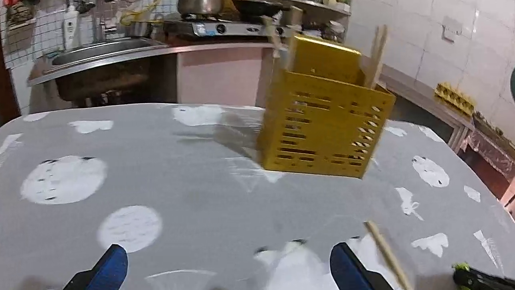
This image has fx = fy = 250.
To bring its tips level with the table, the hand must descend 3.0 inches.
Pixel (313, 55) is 5.2 inches above the table.
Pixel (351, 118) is 3.2 inches above the table.
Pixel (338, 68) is 4.8 inches above the table.
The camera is 7.4 inches above the table.
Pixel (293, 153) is 0.9 inches above the table.
